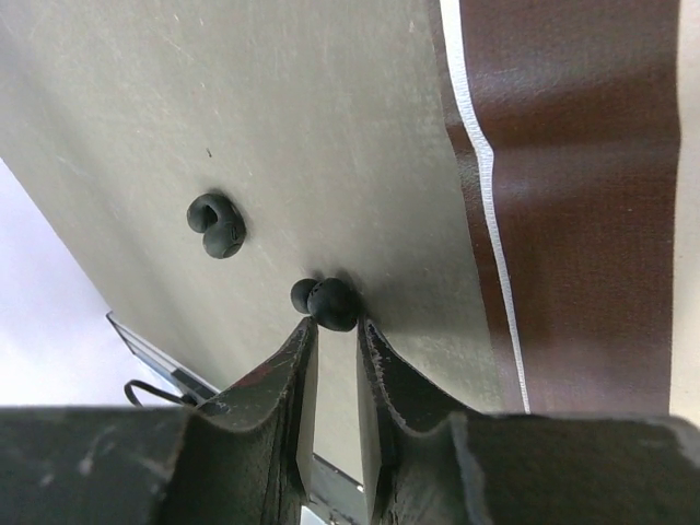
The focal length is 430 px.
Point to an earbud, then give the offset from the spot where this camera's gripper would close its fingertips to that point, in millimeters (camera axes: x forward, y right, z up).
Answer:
(326, 303), offset (-9, -4, 8)

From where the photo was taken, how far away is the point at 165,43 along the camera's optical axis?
0.440 feet

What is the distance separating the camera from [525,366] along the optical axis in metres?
0.109

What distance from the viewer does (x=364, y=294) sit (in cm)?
14.0

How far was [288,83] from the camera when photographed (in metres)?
0.109

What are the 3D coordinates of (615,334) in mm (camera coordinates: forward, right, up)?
(85, 53, -14)

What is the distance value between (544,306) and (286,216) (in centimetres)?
8.6

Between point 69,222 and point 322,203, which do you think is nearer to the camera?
point 322,203

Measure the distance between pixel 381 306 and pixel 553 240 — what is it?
6.5cm

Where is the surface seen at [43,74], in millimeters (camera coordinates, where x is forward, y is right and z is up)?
(224, -162, 101)

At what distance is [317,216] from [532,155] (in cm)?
7.1

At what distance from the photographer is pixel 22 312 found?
525 millimetres

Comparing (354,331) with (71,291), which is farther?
(71,291)

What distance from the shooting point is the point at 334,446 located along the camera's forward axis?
10.07 inches

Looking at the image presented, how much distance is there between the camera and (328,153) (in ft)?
0.372

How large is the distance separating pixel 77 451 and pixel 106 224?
1.076 ft

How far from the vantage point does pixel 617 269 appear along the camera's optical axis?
77 mm
